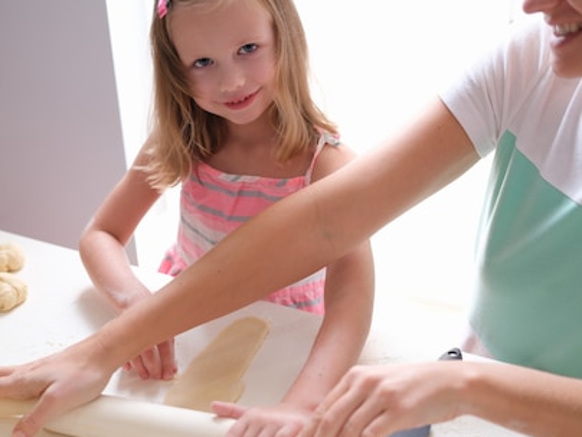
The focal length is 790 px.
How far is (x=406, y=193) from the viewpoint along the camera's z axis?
108cm

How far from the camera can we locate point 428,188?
1.09 metres

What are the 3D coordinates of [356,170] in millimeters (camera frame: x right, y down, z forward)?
(89, -64, 1087)

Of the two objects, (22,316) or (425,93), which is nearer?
(22,316)

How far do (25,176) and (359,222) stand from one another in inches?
32.7

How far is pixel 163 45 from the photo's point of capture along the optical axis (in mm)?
1274

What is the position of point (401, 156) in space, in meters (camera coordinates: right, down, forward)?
(0.15, -0.08, 1.08)

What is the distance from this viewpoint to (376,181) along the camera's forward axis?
1078 millimetres

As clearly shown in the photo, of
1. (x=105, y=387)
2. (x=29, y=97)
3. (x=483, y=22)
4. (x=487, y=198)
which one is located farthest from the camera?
(x=483, y=22)

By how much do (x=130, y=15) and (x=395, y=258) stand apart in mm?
1233

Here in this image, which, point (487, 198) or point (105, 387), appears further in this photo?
point (487, 198)

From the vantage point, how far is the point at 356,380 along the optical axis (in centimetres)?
85

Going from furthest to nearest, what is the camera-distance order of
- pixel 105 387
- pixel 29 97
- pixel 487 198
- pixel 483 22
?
pixel 483 22 > pixel 29 97 > pixel 487 198 > pixel 105 387

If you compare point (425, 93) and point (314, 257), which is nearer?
point (314, 257)

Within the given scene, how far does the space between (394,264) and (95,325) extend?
5.60ft

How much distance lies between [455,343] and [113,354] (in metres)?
0.47

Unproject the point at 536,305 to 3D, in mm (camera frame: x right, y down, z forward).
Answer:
(334, 118, 1094)

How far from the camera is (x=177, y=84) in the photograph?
131 centimetres

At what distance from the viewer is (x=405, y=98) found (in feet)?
9.39

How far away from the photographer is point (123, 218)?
1.37 meters

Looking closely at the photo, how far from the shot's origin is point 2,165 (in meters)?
1.55

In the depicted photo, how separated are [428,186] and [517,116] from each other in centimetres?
15
